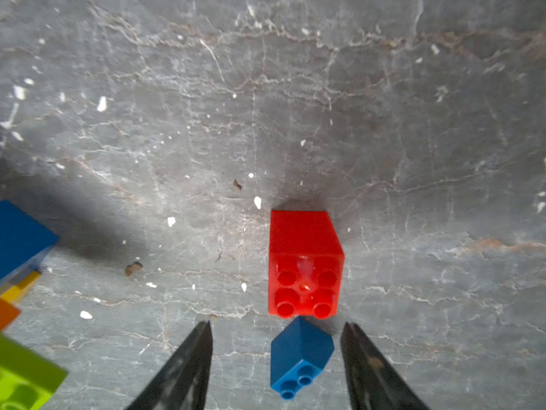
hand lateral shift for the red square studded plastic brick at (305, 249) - 1 cm right
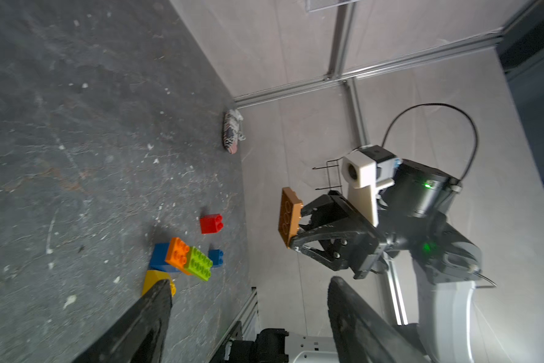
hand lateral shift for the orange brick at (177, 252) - 10 cm left
